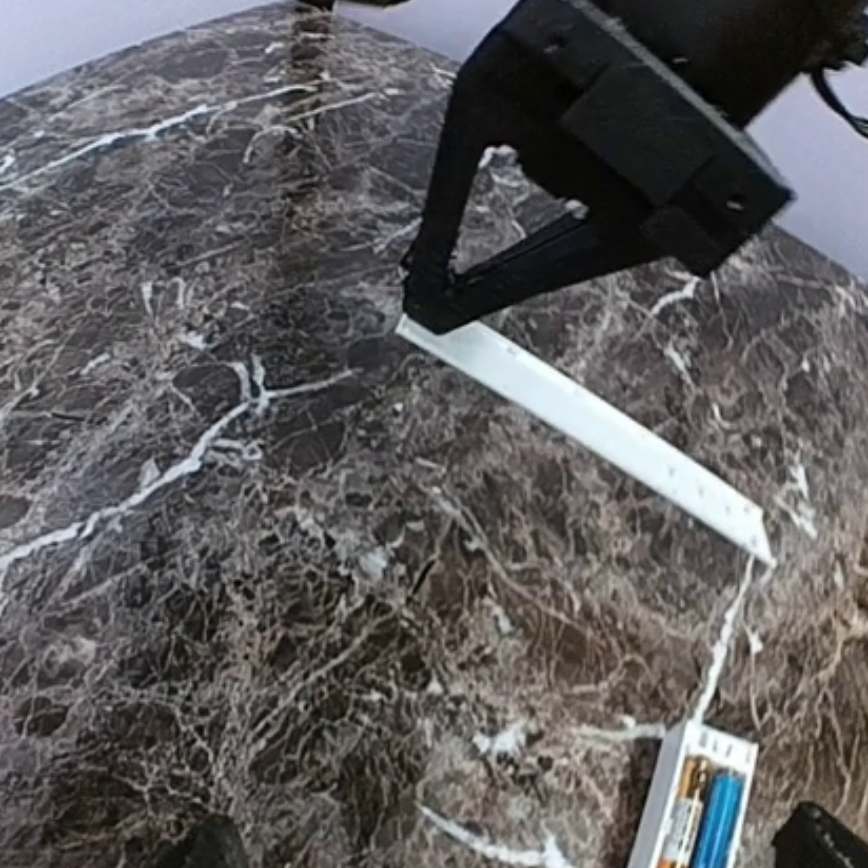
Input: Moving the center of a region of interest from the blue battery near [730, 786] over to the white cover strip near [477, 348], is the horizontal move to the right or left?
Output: left
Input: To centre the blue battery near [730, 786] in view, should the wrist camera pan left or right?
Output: right
